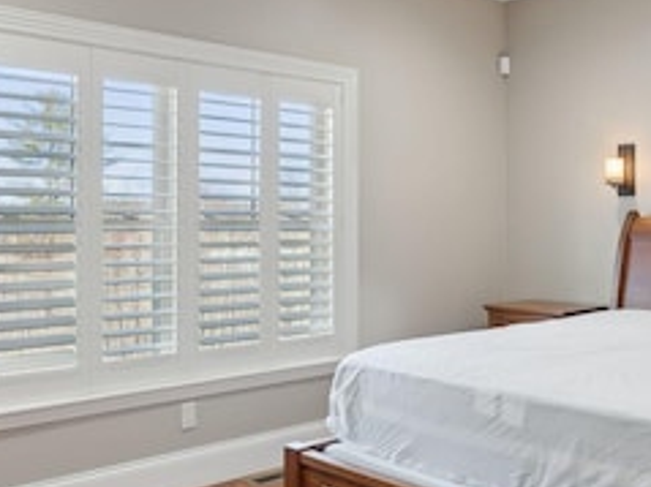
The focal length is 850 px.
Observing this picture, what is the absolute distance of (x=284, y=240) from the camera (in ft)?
15.3

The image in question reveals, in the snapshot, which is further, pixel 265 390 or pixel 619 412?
pixel 265 390

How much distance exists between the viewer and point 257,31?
451 centimetres

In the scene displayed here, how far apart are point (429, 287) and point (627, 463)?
3135mm

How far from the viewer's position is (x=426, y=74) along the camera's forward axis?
5269 millimetres

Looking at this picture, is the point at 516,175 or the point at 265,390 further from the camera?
the point at 516,175

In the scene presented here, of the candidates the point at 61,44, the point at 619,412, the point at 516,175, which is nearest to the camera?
the point at 619,412

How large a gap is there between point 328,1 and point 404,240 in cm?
147

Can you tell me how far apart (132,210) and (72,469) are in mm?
1169

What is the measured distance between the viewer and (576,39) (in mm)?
5265

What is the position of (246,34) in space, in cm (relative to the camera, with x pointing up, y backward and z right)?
(109, -448, -39)

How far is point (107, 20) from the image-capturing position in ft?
13.2

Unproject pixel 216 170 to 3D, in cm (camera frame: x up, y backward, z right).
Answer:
(37, -438, -52)

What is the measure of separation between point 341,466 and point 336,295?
1.91 m

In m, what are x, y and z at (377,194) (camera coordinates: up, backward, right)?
(0.29, -5.03, 0.32)

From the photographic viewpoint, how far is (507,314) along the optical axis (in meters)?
5.01

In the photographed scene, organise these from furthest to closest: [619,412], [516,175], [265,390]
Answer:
[516,175] > [265,390] > [619,412]

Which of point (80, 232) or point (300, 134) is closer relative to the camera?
point (80, 232)

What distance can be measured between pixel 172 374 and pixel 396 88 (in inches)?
82.9

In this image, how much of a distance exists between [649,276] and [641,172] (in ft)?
2.26

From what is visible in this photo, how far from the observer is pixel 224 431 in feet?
14.7

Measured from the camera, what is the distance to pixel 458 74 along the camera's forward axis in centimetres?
546

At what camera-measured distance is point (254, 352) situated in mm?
4569
